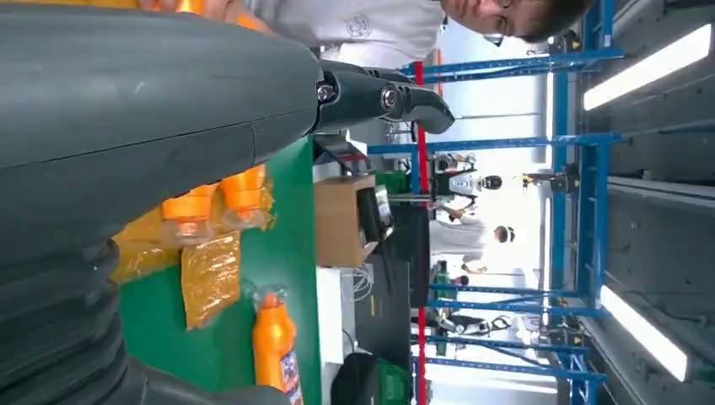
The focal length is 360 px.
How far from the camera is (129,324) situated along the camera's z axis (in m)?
0.391

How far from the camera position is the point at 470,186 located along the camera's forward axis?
12.092 ft
